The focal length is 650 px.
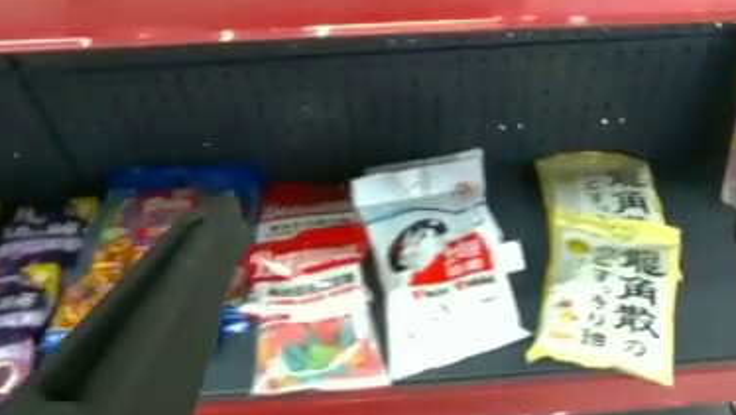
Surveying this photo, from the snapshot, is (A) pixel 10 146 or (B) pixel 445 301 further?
(A) pixel 10 146

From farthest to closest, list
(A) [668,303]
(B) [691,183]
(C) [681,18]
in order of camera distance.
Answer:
(B) [691,183]
(A) [668,303]
(C) [681,18]

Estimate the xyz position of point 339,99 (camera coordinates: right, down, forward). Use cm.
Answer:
(-2.8, -11.5, 71.6)

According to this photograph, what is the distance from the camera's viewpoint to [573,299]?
60.6 cm

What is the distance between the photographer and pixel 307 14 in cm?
30.3

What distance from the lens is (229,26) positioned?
30.7 centimetres

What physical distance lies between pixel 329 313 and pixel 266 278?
0.075 m

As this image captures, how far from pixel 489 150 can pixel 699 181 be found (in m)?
0.251

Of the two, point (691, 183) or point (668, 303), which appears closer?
point (668, 303)

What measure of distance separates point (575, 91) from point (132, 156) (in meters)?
0.503

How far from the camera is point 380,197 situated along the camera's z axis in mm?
679

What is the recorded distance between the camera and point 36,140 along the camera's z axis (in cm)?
76.3

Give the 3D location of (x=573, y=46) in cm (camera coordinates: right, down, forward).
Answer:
(21.5, -16.7, 66.6)

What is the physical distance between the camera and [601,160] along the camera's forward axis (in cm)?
74.4

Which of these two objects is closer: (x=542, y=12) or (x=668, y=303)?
(x=542, y=12)

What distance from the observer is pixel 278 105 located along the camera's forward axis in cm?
72.3

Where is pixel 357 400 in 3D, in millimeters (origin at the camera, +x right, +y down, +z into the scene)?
(-9, 176, 587)

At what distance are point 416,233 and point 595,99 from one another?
25.8 centimetres

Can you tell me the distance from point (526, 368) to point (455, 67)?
31.8cm

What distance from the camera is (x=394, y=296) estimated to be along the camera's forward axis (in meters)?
0.621

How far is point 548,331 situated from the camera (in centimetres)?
58.9

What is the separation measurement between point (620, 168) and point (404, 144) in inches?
9.97

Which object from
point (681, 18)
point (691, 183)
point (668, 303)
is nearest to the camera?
point (681, 18)
